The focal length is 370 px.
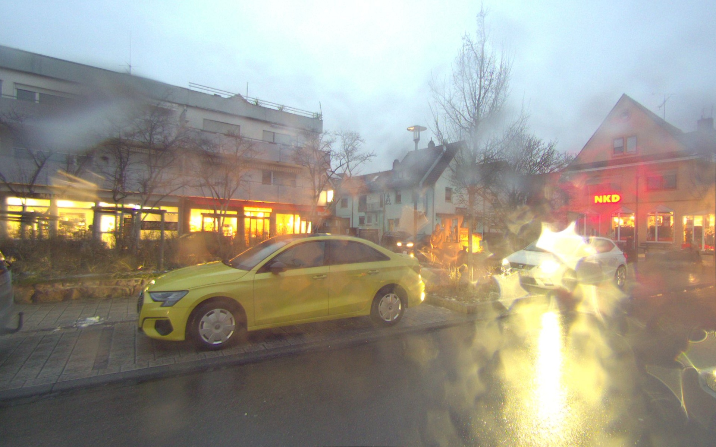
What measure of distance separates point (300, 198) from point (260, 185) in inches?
122

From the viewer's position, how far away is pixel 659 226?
2927 cm

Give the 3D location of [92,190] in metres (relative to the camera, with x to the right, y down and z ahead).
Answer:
(-14.56, -1.84, 19.92)

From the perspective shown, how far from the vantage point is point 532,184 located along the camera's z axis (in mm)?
17571

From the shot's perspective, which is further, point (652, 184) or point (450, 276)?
point (652, 184)

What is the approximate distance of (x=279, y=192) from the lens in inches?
1027

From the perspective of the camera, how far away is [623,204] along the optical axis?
103 ft

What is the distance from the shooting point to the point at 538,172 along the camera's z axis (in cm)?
1705

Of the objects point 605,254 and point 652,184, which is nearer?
point 605,254

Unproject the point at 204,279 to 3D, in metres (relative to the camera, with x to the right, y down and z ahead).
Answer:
(-2.00, 0.65, 4.68)

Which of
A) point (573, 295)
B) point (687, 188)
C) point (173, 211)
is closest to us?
point (573, 295)

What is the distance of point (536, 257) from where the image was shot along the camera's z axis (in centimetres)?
927

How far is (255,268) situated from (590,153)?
37.0 meters

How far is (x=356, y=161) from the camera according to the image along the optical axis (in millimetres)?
11444

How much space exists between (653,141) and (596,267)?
27.7m

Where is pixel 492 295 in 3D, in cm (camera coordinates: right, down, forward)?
(283, 143, 789)

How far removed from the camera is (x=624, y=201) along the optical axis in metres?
31.4

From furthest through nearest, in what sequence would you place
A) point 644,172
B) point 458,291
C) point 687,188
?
point 644,172 > point 687,188 > point 458,291

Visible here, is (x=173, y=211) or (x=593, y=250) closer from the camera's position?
(x=593, y=250)

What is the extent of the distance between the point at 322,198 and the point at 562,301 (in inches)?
851

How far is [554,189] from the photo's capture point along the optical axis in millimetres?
17529

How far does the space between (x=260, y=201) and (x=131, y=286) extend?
58.8ft

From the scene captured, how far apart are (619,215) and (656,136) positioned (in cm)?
650
